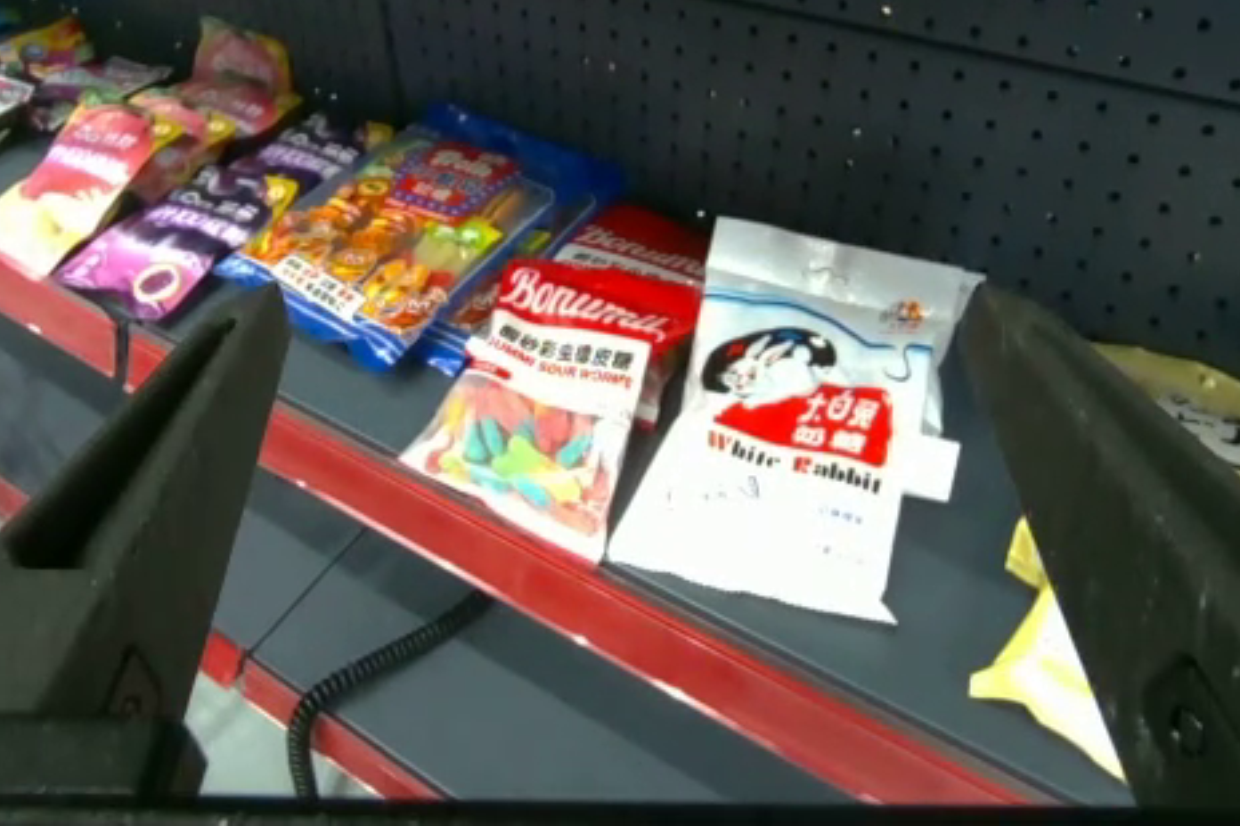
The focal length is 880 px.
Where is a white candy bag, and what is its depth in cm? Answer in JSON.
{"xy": [760, 517], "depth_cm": 42.7}
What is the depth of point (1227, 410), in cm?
49.6
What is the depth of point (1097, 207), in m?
0.498
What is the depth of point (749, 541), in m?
0.425
